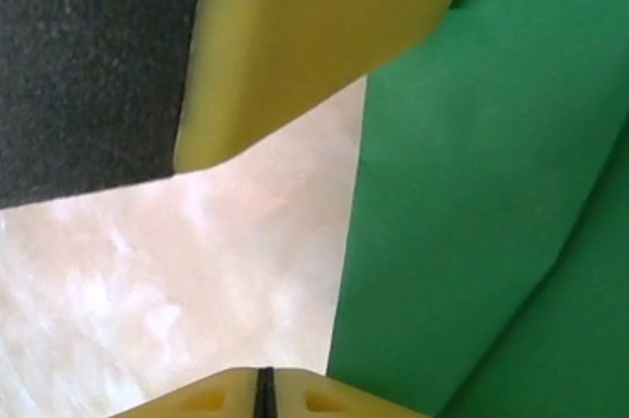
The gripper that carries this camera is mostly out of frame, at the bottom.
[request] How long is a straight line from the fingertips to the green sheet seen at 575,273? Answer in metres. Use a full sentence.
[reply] The green sheet seen at 575,273 is located 0.044 m from the end effector's fingertips.
